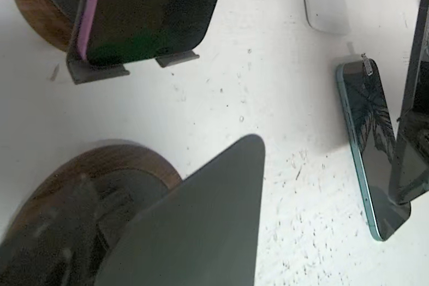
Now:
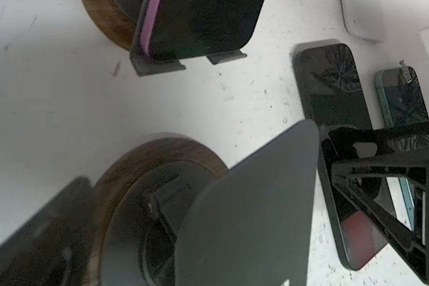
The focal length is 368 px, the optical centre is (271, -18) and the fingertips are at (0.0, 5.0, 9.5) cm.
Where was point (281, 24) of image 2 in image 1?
[240, 20]
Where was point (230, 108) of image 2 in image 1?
[183, 110]
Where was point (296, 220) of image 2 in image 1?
[242, 234]
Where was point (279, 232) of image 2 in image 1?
[226, 247]
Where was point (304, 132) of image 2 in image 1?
[251, 147]
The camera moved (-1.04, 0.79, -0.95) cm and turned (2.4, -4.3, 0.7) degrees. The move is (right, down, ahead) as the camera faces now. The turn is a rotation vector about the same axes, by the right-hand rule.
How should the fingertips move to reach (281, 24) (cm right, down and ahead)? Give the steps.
Same point in image 1: (240, 20)
Lens distortion: small
With the camera's turn undone = (240, 20) rotated by (-2.4, 4.3, -0.7) degrees = (268, 36)
Parallax in x = 268 − 281 = -13 px
Pixels from centre = 268 − 271 = -3 px
Depth = (focal length × move right − pixels from centre × move ahead) ÷ parallax = (368 × (-1.04) − (-3) × (-0.95)) ÷ (-13) = (-382.72 − 2.85) ÷ (-13) = -385.57 ÷ (-13) = 29.7 cm
Right of the camera ≈ 0.9 cm
Down from the camera ≈ 3.2 cm
From the fingertips = (right, down, depth) − fingertips = (0.9, 3.2, 29.7) − (0.0, 5.0, 9.5) = (0.9, -1.8, 20.2) cm
If I closed now, would that point be between the fingertips? no
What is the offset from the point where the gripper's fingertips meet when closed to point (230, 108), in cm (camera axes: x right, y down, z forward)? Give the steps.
Same point in image 1: (183, 110)
Lens distortion: small
With the camera's turn undone = (183, 110) rotated by (-2.4, 4.3, -0.7) degrees = (212, 126)
Parallax in x = 212 − 230 = -18 px
Pixels from centre = 212 − 271 = -59 px
Depth = (focal length × move right − pixels from centre × move ahead) ÷ parallax = (368 × (-1.04) − (-59) × (-0.95)) ÷ (-18) = (-382.72 − 56.05) ÷ (-18) = -438.77 ÷ (-18) = 24.4 cm
Right of the camera ≈ -2.7 cm
Down from the camera ≈ 7.9 cm
From the fingertips = (right, down, depth) − fingertips = (-2.7, 7.9, 24.4) − (0.0, 5.0, 9.5) = (-2.7, 2.9, 14.9) cm
If I closed now, would that point be between the fingertips? no
